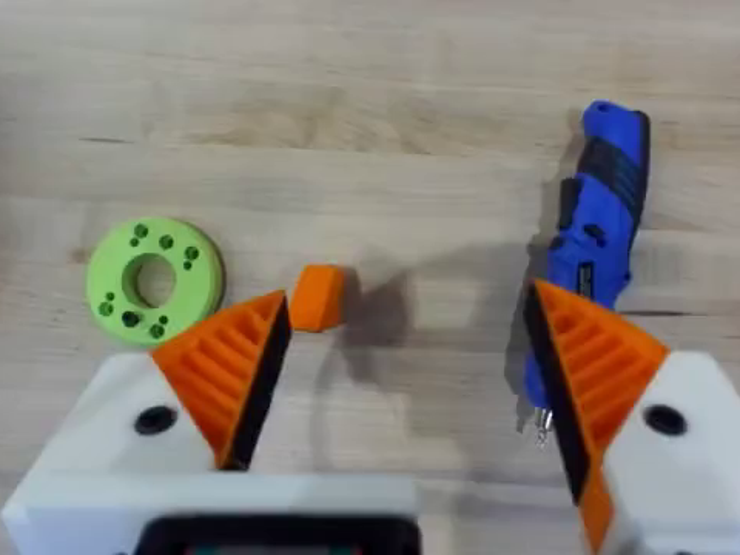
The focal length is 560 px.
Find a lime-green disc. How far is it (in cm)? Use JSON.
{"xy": [148, 238], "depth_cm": 38.3}
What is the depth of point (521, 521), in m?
0.385
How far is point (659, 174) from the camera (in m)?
0.396
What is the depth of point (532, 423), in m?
0.389
